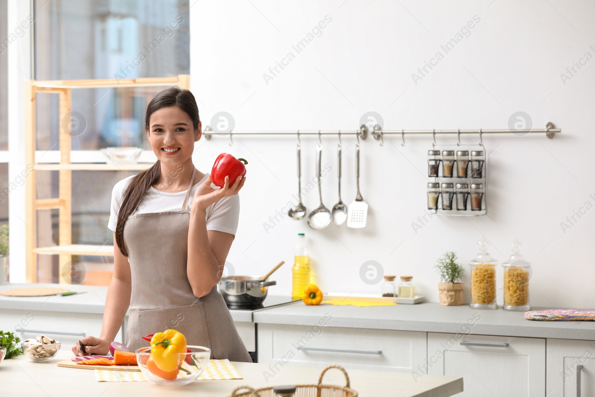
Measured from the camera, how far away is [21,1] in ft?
21.2

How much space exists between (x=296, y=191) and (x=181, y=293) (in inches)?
92.7

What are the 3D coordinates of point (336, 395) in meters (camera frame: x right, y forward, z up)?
(0.07, 2.22, -0.34)

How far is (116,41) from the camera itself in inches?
244

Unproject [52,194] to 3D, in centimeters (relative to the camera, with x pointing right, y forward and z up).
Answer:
(-121, 625, 2)

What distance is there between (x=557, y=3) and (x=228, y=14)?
1547mm

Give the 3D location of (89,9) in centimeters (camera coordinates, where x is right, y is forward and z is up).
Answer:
(-103, 628, 93)

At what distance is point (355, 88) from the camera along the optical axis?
5.25 m

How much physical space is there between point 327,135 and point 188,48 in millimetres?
922

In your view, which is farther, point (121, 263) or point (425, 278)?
point (425, 278)

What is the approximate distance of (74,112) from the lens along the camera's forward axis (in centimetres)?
621

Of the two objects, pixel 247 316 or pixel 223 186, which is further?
pixel 247 316

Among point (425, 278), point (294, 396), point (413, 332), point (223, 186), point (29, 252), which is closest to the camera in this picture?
point (294, 396)

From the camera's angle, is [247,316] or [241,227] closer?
[247,316]

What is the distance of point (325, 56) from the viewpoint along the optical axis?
17.5ft

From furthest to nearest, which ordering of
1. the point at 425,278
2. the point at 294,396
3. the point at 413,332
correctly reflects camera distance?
the point at 425,278 > the point at 413,332 > the point at 294,396

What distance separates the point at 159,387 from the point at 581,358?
1.81 m

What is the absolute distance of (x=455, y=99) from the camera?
499 centimetres

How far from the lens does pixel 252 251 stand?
5.53 m

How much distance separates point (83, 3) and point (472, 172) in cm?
241

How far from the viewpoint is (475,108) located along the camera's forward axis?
4945mm

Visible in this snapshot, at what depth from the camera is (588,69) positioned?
15.3ft

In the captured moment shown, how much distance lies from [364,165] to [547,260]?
0.88 metres
